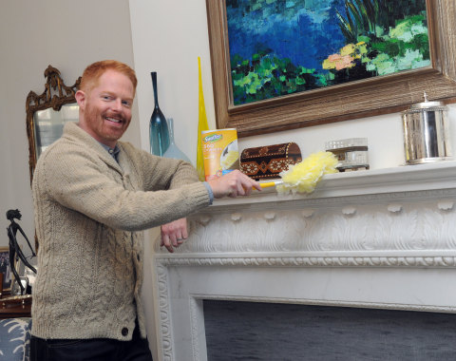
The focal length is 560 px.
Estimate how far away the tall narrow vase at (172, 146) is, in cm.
229.7
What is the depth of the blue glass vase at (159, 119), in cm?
233.4
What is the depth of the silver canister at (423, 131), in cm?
161.1
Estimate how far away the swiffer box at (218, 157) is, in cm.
205.7
